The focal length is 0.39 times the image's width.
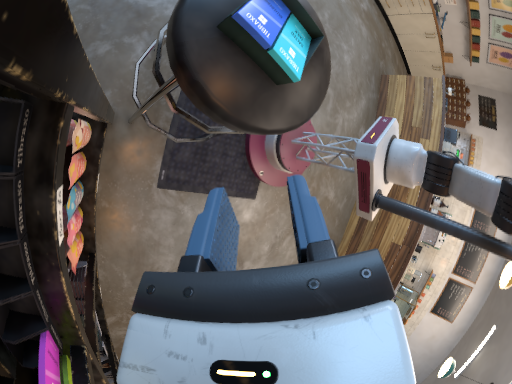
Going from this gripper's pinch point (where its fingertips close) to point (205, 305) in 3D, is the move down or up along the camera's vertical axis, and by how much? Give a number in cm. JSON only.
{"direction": "down", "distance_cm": 3.0}

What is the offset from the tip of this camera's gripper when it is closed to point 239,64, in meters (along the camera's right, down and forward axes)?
(-0.026, -0.183, 0.104)

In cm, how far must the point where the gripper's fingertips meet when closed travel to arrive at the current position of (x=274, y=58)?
19.4

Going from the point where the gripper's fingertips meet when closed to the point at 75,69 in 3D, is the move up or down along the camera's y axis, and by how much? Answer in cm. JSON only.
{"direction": "up", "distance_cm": 11.5}

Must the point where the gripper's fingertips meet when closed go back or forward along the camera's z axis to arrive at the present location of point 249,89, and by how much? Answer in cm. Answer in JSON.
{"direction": "forward", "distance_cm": 12.9}

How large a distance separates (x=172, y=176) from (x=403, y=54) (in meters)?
4.390

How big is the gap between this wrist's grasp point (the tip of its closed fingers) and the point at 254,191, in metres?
1.077

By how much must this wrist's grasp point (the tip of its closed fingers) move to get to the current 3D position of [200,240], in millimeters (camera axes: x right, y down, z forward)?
(-29, 15, -42)

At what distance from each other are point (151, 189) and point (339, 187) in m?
1.669

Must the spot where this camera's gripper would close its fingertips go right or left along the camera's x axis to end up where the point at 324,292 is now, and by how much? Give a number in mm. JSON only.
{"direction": "right", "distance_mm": 18}

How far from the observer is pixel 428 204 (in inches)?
59.51

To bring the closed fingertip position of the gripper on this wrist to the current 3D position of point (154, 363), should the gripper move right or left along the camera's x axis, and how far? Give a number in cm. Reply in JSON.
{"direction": "left", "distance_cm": 3.5}

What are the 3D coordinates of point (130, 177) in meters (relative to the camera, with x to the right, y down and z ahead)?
(-0.553, -0.064, 0.758)

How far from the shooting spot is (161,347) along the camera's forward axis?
4.5cm

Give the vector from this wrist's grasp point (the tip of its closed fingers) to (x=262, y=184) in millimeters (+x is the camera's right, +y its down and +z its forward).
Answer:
(37, -55, 1105)

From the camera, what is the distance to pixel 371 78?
181.4 cm

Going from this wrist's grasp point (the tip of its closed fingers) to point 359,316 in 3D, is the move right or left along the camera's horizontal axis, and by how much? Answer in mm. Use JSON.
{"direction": "right", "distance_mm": 26}

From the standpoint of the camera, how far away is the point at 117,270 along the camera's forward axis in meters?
0.801

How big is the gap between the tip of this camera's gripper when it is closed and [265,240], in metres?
1.319

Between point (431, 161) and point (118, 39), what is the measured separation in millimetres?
1325
